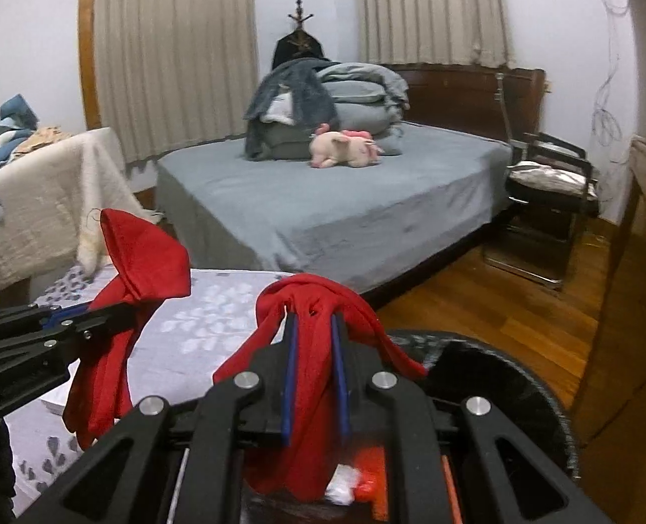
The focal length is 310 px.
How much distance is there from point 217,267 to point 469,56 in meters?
2.265

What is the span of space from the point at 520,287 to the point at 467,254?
0.345m

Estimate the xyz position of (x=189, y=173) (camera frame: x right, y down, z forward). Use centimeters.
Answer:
(-68.0, -44.4, 140.8)

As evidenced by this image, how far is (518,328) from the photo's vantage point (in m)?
1.003

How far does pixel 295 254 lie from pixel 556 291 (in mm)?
1241

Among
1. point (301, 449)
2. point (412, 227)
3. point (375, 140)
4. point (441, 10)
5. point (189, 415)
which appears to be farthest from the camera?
point (441, 10)

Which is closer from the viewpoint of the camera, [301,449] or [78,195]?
[301,449]

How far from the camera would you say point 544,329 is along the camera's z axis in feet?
3.179

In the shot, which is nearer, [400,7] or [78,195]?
[78,195]

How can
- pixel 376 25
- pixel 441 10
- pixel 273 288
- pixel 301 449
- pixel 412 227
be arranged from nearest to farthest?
pixel 301 449, pixel 273 288, pixel 412 227, pixel 441 10, pixel 376 25

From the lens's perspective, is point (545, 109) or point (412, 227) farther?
point (545, 109)

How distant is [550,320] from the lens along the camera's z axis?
3.294 feet

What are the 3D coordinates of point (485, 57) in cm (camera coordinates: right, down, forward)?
(121.8, -148.5, 164.1)

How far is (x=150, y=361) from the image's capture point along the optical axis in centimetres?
35.7

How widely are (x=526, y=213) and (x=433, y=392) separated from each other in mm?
1855

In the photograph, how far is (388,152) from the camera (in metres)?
1.405

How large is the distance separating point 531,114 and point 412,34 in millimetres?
1213

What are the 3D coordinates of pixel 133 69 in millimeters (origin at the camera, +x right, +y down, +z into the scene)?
(-1504, -1518, 1729)

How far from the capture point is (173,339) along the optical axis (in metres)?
0.396

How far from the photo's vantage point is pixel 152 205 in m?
2.408

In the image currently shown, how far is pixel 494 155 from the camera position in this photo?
1.446 meters

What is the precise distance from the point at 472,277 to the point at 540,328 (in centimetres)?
41.9

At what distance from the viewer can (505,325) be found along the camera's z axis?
103.0 centimetres
